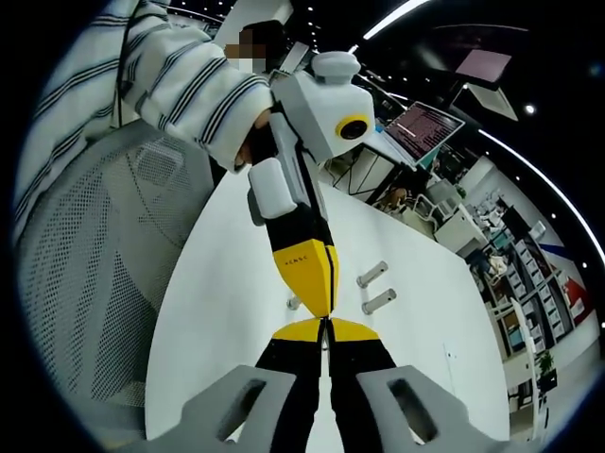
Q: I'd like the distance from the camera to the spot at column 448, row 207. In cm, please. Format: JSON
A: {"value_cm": 287.8}
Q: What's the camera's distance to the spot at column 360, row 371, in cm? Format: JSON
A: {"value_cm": 5.8}
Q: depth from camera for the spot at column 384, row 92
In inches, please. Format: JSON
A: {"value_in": 163.4}
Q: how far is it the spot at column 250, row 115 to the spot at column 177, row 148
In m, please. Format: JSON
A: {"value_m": 0.187}
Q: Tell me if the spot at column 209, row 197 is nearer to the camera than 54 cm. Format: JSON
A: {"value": true}
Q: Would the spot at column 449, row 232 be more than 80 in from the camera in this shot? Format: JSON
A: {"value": true}
